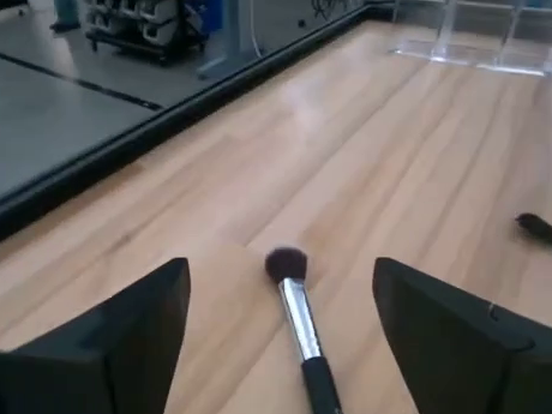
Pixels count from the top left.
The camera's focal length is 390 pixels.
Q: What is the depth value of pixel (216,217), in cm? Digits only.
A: 25.3
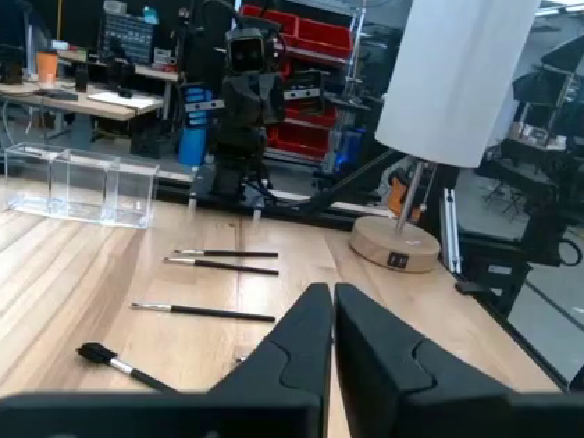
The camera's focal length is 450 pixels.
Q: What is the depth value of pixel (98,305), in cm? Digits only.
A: 42.1
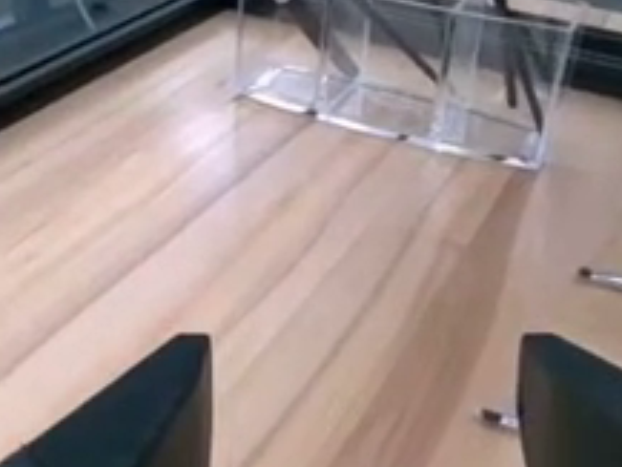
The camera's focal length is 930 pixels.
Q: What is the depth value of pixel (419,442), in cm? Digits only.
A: 31.4
